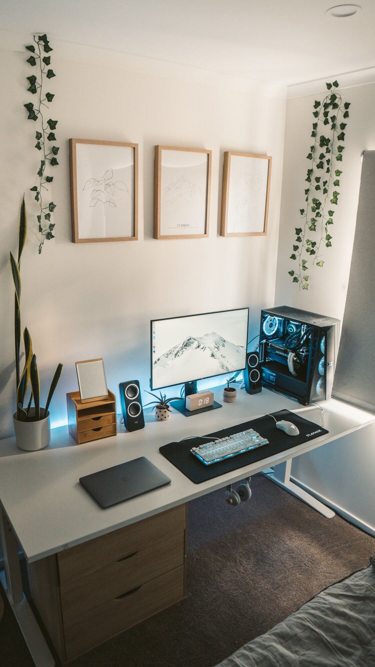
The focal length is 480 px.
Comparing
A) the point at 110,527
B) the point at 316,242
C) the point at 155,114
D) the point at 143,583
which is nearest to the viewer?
the point at 110,527

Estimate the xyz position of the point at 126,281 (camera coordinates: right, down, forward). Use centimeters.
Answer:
(-29, -25, 226)

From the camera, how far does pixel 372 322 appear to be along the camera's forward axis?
7.60 feet

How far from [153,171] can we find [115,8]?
29.0 inches

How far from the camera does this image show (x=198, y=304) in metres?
2.55

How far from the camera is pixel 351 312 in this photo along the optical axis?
2.40 metres

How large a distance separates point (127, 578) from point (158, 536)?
0.60 ft

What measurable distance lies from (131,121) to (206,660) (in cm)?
221

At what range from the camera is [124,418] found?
2.12 meters

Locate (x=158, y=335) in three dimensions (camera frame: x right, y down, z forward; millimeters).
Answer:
(-135, 7, 2205)

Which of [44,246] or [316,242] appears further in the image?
[316,242]

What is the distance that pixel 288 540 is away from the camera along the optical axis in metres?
2.45

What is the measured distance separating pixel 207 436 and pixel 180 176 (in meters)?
1.23

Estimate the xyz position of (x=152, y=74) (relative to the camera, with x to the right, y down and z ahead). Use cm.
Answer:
(-16, -115, 211)

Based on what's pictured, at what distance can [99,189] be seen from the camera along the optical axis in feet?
6.75

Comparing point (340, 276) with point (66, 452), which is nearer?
point (66, 452)

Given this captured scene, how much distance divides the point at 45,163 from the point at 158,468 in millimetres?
1300

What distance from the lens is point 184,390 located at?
2465mm

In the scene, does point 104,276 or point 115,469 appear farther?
point 104,276

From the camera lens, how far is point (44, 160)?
1.91 m

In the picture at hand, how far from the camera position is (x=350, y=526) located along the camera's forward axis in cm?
256

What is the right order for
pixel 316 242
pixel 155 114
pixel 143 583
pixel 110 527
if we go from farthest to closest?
1. pixel 316 242
2. pixel 155 114
3. pixel 143 583
4. pixel 110 527

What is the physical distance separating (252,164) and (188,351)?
42.2 inches
